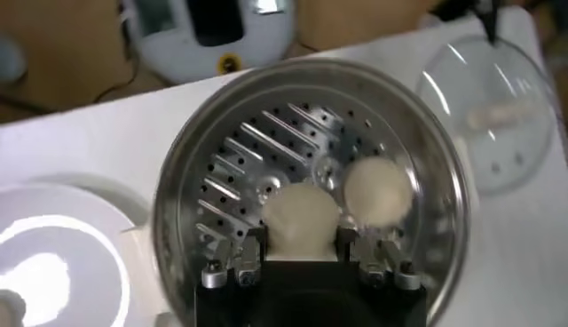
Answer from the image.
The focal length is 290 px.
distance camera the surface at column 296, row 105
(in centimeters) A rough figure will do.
33 centimeters, roughly.
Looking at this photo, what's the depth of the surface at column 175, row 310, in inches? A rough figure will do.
Close to 10 inches.
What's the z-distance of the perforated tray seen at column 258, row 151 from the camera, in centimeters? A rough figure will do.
I'd say 32 centimeters.
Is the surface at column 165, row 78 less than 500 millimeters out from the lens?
no
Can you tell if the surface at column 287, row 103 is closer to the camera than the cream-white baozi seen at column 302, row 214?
no
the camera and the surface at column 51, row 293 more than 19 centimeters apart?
yes
